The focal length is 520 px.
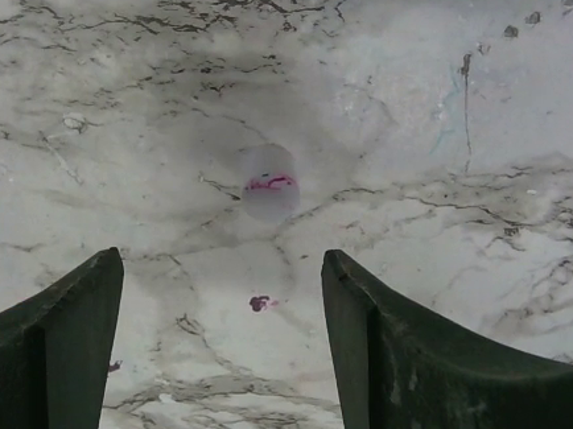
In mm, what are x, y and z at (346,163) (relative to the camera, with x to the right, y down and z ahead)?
(21, -19, 190)

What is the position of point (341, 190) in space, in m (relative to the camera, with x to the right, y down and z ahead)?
(0.020, -0.009, 0.196)

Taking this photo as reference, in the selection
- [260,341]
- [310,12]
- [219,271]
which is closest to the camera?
[310,12]

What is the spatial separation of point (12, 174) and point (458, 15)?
164 mm

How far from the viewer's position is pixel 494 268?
0.221 meters

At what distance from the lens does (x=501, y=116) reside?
0.604 feet

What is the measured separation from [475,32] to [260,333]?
0.147 meters

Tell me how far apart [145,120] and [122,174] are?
0.024 meters

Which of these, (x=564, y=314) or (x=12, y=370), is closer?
(x=12, y=370)

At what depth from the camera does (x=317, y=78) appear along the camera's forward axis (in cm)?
17.2

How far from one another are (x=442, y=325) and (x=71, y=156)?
14.2 centimetres

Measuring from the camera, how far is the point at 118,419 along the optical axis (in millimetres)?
260

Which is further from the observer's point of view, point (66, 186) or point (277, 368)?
point (277, 368)

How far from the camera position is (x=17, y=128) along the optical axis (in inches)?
6.82

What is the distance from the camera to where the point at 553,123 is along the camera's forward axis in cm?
18.7

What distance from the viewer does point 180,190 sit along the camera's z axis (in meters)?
0.191

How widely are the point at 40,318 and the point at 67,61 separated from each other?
102mm

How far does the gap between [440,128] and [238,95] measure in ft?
0.235

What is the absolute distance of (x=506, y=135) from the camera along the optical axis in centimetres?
18.8

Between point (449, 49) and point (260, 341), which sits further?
point (260, 341)

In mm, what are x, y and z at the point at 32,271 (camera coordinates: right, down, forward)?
(-105, 24, 207)

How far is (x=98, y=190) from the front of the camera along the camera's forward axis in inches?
7.44

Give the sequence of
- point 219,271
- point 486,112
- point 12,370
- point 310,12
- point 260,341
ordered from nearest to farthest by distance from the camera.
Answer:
point 12,370 < point 310,12 < point 486,112 < point 219,271 < point 260,341
